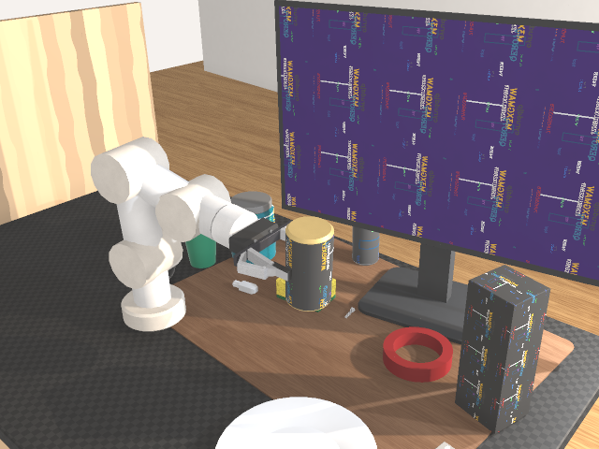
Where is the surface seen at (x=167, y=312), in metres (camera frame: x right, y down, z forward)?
(-0.220, 0.147, 1.083)

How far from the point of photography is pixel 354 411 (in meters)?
0.91

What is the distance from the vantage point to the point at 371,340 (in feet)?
3.45

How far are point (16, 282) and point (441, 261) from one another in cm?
79.8

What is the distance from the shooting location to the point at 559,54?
861 mm

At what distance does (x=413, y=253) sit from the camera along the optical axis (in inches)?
112.07

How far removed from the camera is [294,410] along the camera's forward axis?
897 millimetres

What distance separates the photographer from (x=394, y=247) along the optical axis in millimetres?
2904

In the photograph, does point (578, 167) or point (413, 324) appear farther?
point (413, 324)

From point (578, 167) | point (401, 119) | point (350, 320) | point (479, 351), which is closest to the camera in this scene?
point (479, 351)

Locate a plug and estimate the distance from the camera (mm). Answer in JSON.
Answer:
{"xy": [246, 286], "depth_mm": 1185}

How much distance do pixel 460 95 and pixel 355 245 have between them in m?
0.40

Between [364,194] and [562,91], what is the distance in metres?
0.37

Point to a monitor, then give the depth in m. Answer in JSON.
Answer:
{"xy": [475, 141], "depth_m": 0.971}

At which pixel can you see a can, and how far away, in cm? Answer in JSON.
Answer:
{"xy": [309, 263], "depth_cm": 86.0}

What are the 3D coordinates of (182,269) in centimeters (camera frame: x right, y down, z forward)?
(-22.8, 8.9, 127.6)

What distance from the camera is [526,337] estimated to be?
81.2 cm

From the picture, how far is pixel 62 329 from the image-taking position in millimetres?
1107

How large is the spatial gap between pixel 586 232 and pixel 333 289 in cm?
43.4

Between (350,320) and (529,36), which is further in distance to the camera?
(350,320)
